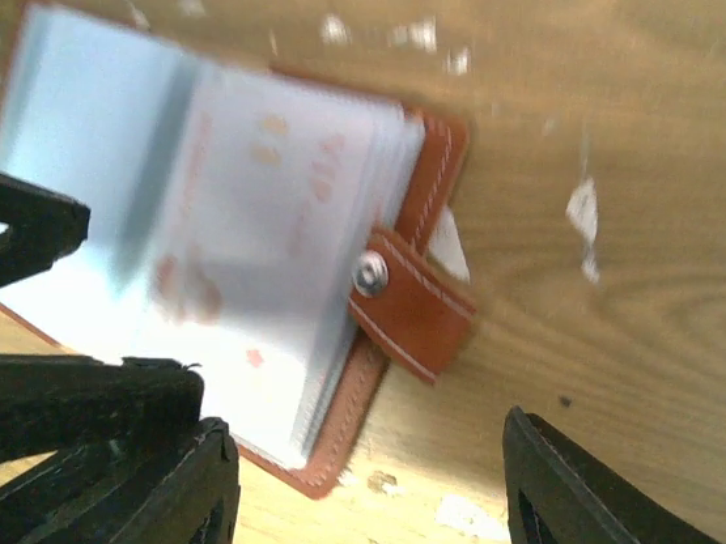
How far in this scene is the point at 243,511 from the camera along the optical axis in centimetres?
14.8

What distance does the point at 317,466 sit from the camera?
13.9cm

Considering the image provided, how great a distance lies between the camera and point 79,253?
0.516ft

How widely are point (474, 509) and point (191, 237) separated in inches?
4.02

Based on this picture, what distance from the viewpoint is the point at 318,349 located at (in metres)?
0.129

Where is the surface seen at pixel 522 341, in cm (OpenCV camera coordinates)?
(3.8, 1.7, 12.2)

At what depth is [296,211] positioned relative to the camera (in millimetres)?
129

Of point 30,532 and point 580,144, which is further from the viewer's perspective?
point 580,144

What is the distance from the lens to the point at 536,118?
0.121 meters

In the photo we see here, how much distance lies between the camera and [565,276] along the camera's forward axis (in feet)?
0.390

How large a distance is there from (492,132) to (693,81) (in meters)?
0.044

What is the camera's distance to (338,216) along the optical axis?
0.125 metres

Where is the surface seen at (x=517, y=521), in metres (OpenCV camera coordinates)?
(0.028, 0.045, 0.091)

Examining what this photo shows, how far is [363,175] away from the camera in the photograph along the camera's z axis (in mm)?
124

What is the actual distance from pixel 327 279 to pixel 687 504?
9.5 centimetres

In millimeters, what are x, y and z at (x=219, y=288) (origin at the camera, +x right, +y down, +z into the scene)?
(-38, 4, 137)

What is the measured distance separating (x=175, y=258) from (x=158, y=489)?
8.5 centimetres

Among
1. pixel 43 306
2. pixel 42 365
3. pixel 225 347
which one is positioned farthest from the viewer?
pixel 43 306

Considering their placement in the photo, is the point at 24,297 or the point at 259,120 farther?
the point at 24,297

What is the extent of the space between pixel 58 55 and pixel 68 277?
69 mm

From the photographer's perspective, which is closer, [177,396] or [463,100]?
[177,396]

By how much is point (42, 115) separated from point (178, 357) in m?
0.090

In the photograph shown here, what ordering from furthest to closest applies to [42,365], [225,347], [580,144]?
[225,347] > [580,144] > [42,365]
